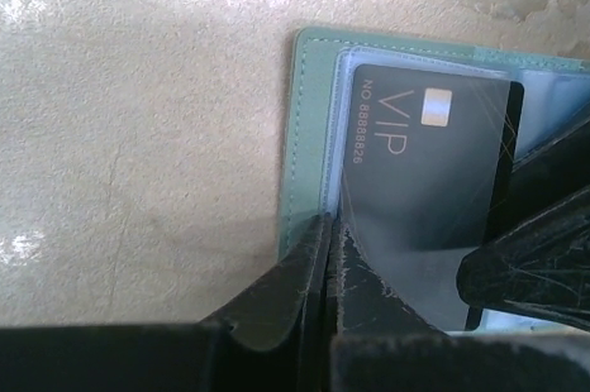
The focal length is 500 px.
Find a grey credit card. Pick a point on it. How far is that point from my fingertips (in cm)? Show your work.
Where the fingertips would meet: at (331, 229), depth ≈ 14.8 cm
Grey credit card: at (431, 137), depth ≈ 15.1 cm
Ahead = object depth - fingertip depth = 15.1 - 14.8 = 0.3 cm
Right of the fingertips ≈ 3.0 cm
Down from the fingertips ≈ -2.8 cm
Total distance = √(ahead² + right² + down²) = √(0.3² + 3.0² + (-2.8)²) = 4.1 cm
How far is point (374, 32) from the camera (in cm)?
14.8
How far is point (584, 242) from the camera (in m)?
0.124
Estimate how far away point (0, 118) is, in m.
0.119
